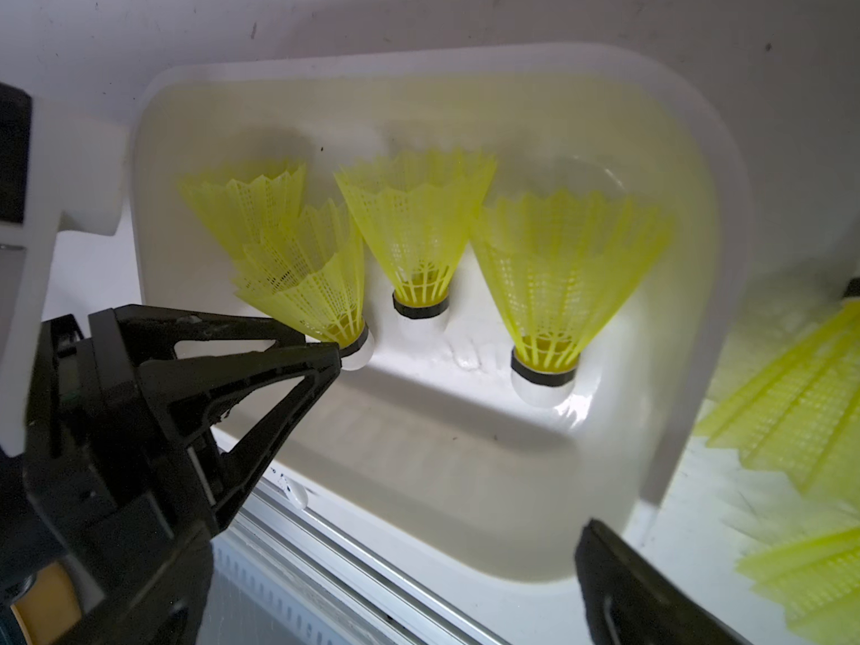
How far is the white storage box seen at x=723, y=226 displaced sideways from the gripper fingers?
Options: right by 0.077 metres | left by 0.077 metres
right by 0.077 metres

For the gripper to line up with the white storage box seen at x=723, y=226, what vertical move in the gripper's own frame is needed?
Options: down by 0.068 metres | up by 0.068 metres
up by 0.068 metres

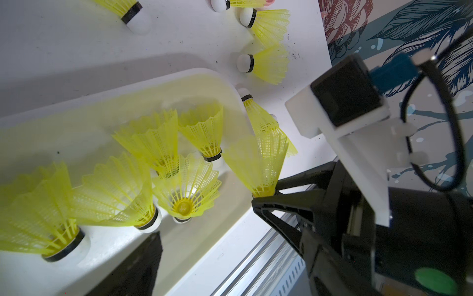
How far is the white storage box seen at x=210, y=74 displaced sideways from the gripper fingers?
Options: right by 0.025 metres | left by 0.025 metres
left by 0.025 metres

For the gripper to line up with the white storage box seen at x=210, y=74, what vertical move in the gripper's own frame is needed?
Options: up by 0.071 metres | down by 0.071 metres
up by 0.071 metres

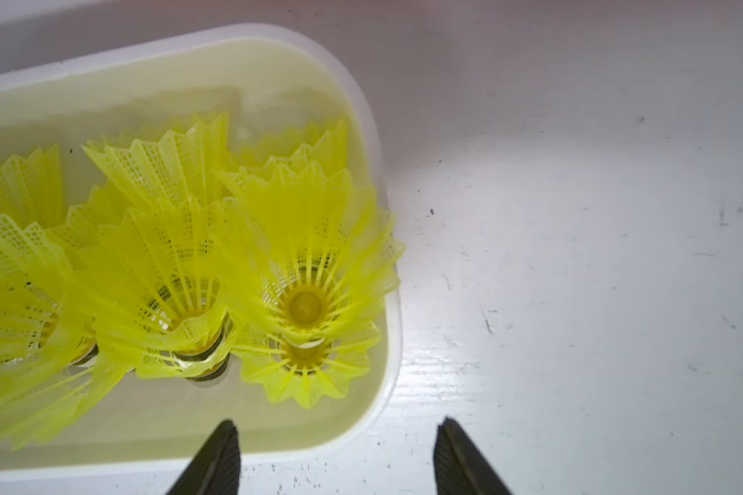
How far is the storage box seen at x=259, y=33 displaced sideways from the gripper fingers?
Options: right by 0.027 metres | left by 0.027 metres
left by 0.027 metres

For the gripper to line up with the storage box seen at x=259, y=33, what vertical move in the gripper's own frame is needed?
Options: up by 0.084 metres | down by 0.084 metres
up by 0.084 metres

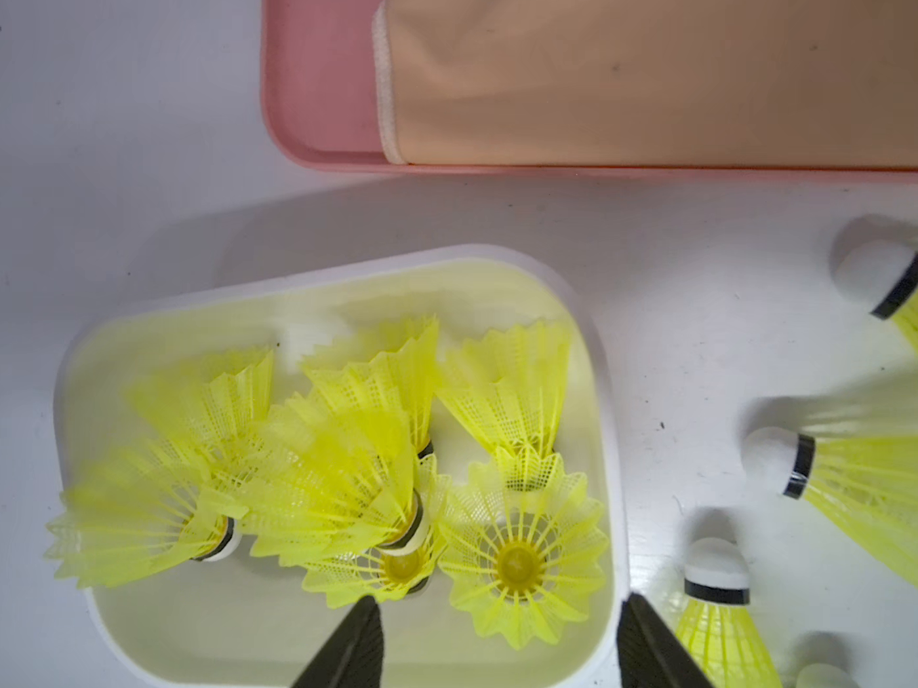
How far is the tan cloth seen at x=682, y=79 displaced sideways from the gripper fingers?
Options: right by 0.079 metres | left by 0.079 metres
right by 0.079 metres

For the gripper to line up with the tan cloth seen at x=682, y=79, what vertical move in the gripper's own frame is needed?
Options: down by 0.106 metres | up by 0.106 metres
up by 0.106 metres

